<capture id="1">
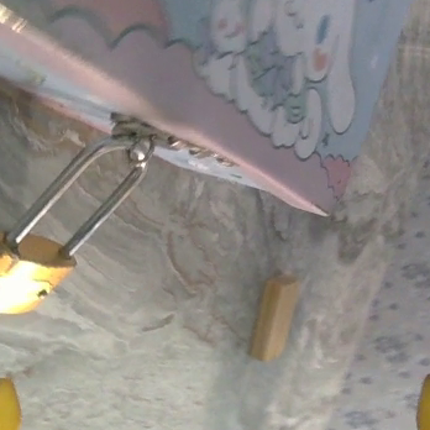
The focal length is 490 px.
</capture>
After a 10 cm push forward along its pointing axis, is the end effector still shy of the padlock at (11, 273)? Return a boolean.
false
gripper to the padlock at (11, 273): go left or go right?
left
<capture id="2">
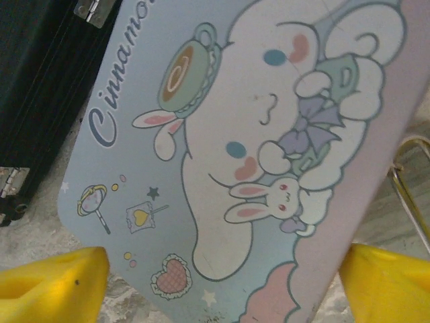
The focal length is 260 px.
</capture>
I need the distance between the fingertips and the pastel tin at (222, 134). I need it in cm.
4.5 cm
